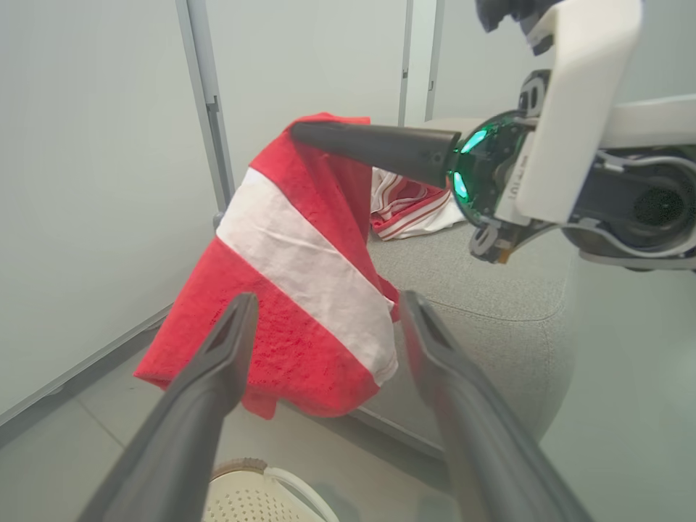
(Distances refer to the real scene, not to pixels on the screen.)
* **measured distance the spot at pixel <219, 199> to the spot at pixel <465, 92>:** 41 in
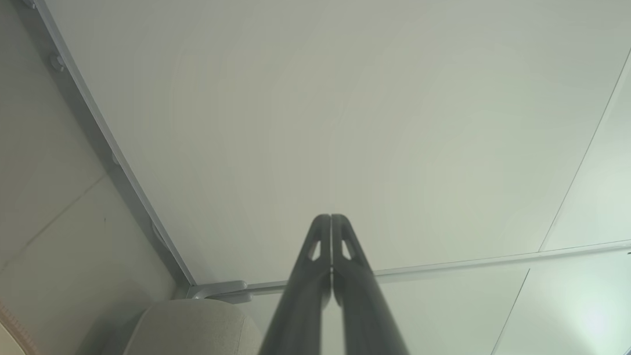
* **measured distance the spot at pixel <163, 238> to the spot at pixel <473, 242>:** 37 in
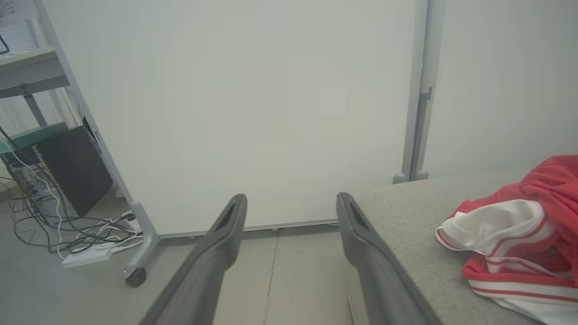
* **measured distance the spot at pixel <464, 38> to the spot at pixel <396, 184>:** 18 in
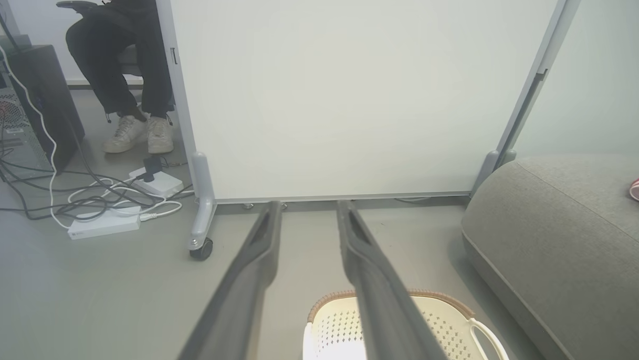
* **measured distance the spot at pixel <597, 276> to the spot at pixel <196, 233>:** 32 in
